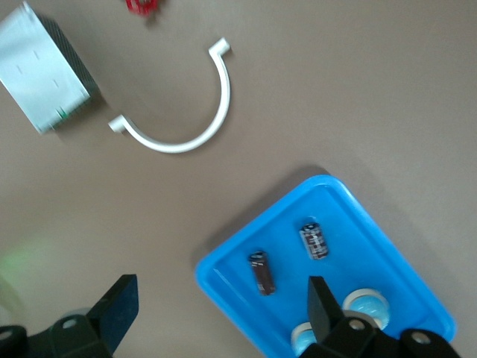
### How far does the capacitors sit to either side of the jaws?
right: 0.041 m

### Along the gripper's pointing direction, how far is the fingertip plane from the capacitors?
0.257 m

